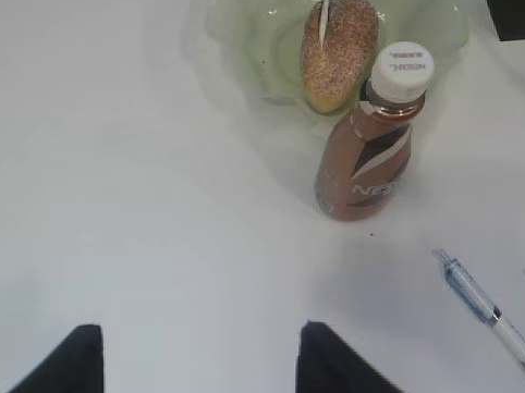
How wide must the gripper open to fit around the bottle? Answer in a sentence.
Answer: That'd be about 4.5 centimeters.
